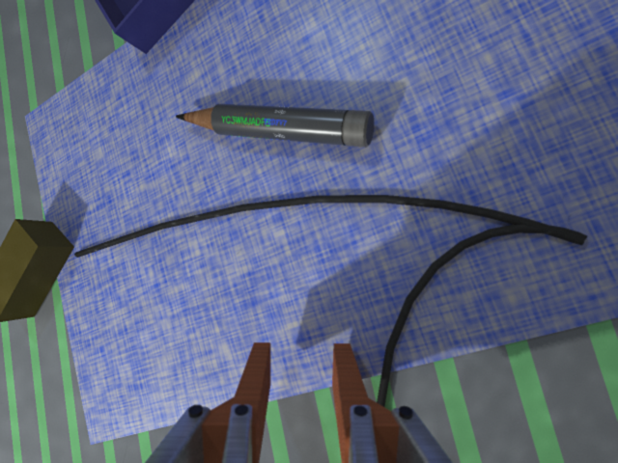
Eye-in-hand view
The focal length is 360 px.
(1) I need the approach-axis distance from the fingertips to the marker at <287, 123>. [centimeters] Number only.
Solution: 2.9
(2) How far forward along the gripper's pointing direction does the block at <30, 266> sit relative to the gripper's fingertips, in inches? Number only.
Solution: 2.6
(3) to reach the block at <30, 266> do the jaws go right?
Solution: Nope
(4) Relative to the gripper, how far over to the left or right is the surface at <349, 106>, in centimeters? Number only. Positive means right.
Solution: 2.4
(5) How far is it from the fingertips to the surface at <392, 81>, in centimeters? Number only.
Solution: 14.1
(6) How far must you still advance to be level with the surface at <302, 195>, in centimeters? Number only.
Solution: 3.4
